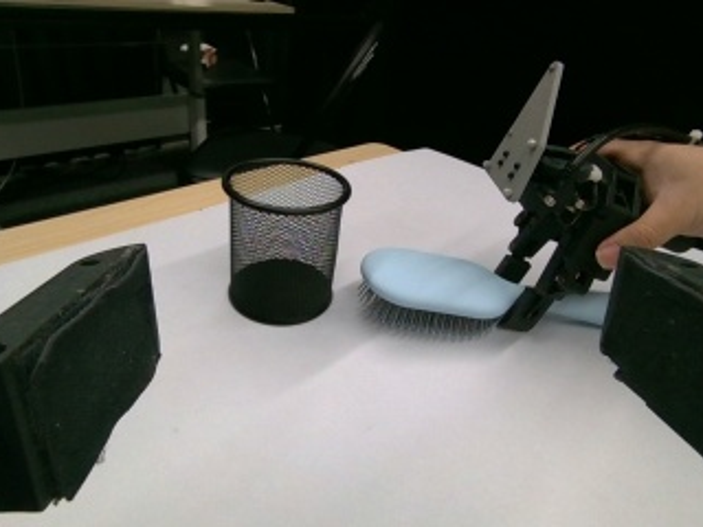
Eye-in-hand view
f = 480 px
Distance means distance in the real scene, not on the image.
How far apart, point to point, are the spot at pixel (5, 49) and the spot at pixel (62, 73)? -> About 193 mm
Work out how far the spot at pixel (429, 407) is from the camera's viewpoint. -> About 306 mm
The spot at pixel (93, 119) — depth? -> About 1566 mm
What's the camera depth reading for the spot at pixel (62, 73)? -> About 1821 mm
Compare the depth of the spot at pixel (543, 229) and the spot at pixel (5, 49); which is closer to the camera? -> The spot at pixel (543, 229)
What is the depth value of the spot at pixel (548, 402)? -> About 320 mm
how about the spot at pixel (614, 181), is it farther than 740 mm from the camera -> No
How distant is the spot at pixel (429, 407) from the spot at pixel (93, 119)? -> About 1657 mm
